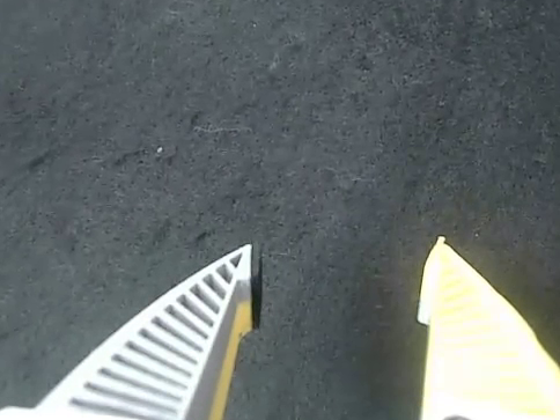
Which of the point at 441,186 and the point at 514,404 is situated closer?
the point at 514,404

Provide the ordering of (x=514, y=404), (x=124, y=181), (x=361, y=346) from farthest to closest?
(x=124, y=181), (x=361, y=346), (x=514, y=404)

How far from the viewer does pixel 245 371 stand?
0.17m

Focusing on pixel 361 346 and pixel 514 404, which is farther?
pixel 361 346

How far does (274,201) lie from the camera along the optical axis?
7.15 inches

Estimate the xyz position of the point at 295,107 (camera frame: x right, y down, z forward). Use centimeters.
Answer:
(0.6, -3.8, 19.0)

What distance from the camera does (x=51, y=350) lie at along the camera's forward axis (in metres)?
0.17

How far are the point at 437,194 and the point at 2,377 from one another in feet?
0.51

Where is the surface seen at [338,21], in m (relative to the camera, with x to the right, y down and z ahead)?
(0.022, -0.072, 0.197)

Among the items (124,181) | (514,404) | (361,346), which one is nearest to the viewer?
(514,404)

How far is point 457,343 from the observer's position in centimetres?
9.4

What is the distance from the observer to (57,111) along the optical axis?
19.7 cm

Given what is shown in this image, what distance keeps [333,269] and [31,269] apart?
10.3cm

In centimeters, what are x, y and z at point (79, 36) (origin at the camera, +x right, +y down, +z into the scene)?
(-7.9, -6.8, 20.5)

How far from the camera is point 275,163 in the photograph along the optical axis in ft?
0.61

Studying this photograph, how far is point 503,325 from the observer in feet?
0.32

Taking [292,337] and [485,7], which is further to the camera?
[485,7]

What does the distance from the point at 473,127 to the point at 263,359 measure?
4.17 inches

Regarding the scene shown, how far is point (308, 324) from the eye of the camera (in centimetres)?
17.1

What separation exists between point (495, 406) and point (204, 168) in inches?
5.10

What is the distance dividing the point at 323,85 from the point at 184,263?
81mm

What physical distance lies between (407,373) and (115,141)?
127 millimetres

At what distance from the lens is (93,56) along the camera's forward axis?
0.20 metres
